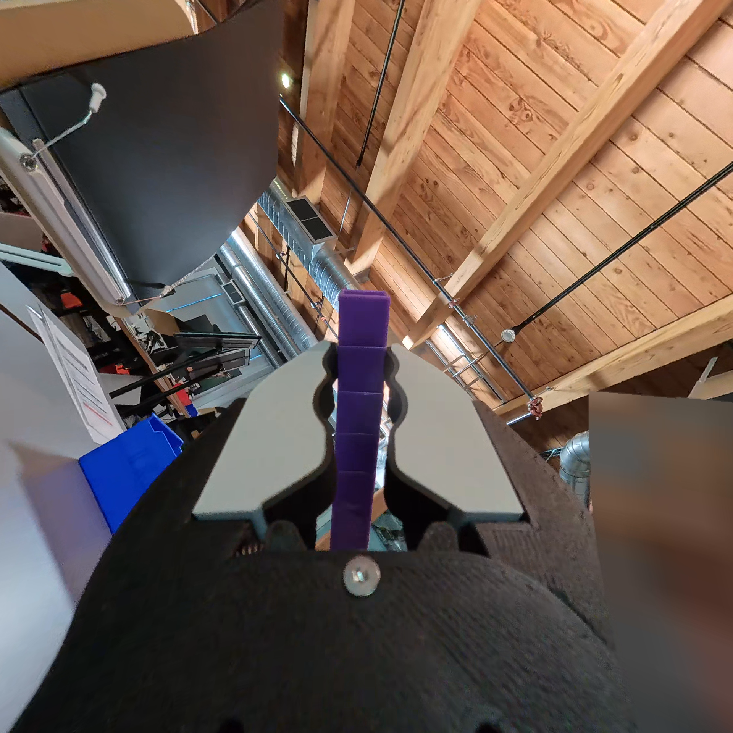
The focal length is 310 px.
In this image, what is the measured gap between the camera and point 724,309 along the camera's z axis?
5.204 feet

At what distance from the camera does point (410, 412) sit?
8.8cm

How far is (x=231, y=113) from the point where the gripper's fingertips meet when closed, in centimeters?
50.3

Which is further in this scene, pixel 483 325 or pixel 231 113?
pixel 483 325

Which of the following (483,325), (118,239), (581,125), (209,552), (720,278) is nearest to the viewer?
(209,552)

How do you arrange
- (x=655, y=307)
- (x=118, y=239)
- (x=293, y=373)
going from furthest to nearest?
(x=655, y=307)
(x=118, y=239)
(x=293, y=373)

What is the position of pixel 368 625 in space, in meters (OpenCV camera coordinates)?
(0.000, 0.038, 0.045)

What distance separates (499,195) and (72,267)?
9.176ft

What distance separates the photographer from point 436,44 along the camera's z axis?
2.074m

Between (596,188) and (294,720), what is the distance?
8.842 ft

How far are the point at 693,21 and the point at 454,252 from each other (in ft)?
5.972

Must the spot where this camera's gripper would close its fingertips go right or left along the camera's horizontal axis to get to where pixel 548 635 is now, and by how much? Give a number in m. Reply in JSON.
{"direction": "right", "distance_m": 0.027}

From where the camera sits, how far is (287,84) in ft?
11.793

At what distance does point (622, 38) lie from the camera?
1619 millimetres

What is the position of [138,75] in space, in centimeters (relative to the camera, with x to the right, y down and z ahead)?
(-22.5, -28.7, 30.3)

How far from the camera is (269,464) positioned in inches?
2.89

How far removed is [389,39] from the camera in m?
2.584

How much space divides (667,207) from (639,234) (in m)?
0.171

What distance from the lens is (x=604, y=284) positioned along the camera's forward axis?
2169 mm

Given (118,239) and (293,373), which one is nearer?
(293,373)

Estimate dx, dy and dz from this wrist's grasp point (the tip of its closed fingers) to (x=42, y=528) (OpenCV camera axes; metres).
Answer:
(-0.299, 0.159, 0.141)

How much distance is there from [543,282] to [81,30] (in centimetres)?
279.9

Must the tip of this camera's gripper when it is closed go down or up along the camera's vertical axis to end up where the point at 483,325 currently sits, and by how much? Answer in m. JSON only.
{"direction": "up", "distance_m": 0.406}

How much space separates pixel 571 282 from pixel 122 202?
2.720 meters

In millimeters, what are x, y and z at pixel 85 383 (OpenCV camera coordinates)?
(-583, 36, 637)

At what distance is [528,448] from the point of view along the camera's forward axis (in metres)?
0.077
